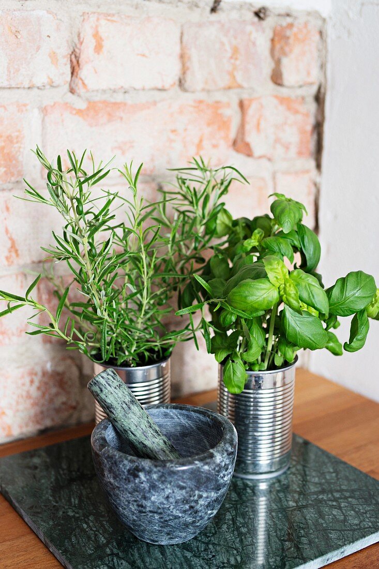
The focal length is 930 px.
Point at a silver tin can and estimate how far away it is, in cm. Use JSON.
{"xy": [260, 420], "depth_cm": 93.5}
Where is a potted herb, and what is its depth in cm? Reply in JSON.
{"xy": [272, 325], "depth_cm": 92.0}
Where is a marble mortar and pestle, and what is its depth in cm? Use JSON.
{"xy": [160, 462], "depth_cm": 79.0}
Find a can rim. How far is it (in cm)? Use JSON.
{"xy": [132, 368], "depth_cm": 93.4}
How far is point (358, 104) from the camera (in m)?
1.128
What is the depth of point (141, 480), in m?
0.788
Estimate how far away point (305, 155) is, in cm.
120.3
